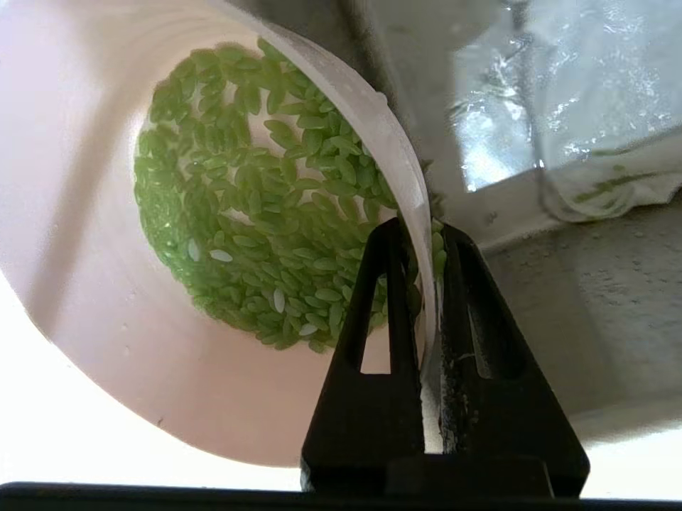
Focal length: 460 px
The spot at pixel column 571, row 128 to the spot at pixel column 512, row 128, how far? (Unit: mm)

~41 mm

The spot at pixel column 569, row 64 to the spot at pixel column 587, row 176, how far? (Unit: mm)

~81 mm

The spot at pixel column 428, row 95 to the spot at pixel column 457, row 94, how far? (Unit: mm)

~21 mm

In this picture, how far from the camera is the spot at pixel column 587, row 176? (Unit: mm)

~325 mm

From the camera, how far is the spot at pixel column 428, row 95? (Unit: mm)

~326 mm

